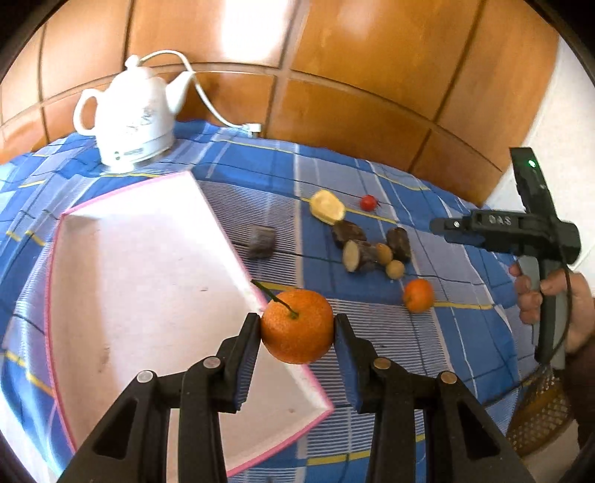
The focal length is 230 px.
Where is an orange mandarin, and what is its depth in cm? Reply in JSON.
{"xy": [296, 326], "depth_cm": 9.8}
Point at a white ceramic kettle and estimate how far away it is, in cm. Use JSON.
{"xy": [130, 115], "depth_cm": 22.0}
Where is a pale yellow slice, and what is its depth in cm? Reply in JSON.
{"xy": [327, 207], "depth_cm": 28.5}
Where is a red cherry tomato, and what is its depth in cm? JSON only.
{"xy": [368, 203], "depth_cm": 33.9}
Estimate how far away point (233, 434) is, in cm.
12.0
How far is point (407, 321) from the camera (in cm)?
22.5
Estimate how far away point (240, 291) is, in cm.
19.5
